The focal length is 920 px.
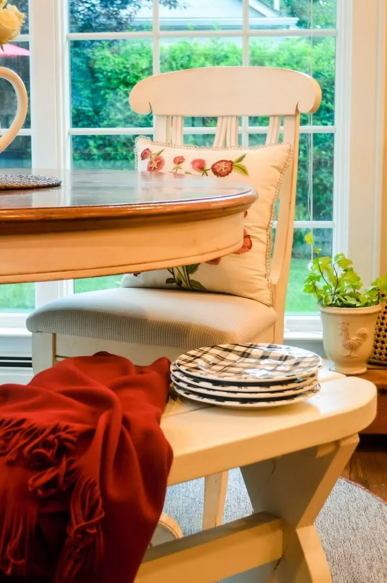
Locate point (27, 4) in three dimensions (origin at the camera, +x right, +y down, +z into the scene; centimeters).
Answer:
(-60, -103, 328)

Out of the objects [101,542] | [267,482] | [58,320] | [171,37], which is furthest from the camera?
[171,37]

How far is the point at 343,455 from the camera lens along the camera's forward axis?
1477 millimetres

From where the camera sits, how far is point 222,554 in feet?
4.82

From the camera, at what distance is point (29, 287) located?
3.51 m

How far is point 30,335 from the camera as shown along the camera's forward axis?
11.2ft

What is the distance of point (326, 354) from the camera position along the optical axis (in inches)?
116

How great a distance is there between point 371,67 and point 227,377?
1995mm

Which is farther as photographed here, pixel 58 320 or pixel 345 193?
pixel 345 193

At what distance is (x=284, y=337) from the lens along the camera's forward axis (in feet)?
10.9

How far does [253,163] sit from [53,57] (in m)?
1.29

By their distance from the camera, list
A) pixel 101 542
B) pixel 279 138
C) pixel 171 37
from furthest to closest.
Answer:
pixel 171 37, pixel 279 138, pixel 101 542

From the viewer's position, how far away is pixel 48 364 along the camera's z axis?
6.87 feet

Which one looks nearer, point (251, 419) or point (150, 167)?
point (251, 419)

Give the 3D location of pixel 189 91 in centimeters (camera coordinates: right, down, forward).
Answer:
(-1, -55, 250)

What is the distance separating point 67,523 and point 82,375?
28cm

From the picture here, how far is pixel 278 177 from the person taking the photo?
2.29m

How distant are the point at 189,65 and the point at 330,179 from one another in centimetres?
65

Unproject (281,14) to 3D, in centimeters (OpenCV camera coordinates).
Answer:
(31, -97, 323)

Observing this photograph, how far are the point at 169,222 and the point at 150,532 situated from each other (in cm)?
46

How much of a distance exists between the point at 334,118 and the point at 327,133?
0.19ft

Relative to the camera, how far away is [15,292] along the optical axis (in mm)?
3501

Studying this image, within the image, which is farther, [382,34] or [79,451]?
[382,34]
